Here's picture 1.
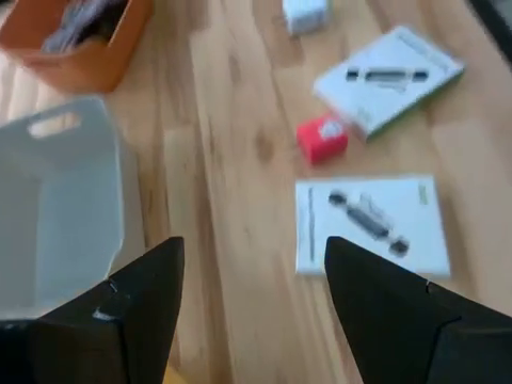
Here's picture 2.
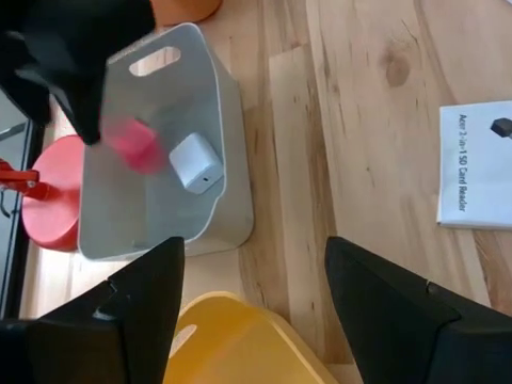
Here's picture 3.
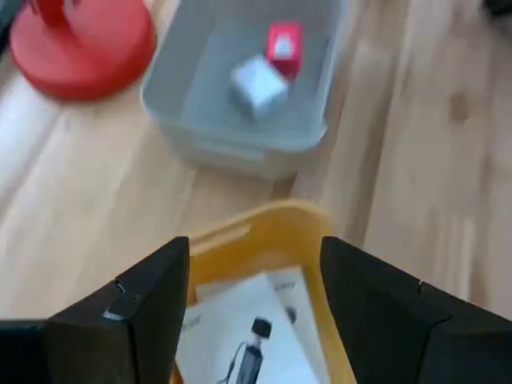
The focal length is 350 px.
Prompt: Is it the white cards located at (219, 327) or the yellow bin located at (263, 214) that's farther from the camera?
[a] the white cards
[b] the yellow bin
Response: a

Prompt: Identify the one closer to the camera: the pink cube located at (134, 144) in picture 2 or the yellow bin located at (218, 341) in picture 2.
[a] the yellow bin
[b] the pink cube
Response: a

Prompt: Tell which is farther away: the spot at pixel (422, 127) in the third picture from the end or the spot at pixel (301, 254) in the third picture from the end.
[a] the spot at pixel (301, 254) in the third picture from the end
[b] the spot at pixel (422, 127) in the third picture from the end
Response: b

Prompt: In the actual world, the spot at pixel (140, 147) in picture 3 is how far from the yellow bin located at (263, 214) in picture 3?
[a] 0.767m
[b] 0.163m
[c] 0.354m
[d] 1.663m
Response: b

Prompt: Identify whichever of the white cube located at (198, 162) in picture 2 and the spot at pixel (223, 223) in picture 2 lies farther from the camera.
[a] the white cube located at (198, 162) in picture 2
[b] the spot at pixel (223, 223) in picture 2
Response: a

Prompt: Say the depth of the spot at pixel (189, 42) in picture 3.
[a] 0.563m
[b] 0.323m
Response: b

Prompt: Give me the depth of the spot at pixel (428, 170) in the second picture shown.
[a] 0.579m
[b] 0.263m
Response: b

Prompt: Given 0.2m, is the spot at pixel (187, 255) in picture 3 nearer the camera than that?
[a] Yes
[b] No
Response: a

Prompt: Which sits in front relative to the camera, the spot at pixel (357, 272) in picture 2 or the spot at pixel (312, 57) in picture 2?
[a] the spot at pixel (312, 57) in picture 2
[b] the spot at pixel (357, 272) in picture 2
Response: b

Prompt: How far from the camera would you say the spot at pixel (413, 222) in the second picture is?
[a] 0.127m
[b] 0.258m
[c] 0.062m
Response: b

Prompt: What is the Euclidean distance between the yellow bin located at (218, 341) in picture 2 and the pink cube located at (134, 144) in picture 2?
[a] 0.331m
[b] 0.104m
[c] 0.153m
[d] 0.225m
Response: d

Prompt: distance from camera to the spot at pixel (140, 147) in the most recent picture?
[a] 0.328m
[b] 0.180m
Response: a

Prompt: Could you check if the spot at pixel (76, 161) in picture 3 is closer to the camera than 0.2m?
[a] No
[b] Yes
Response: a

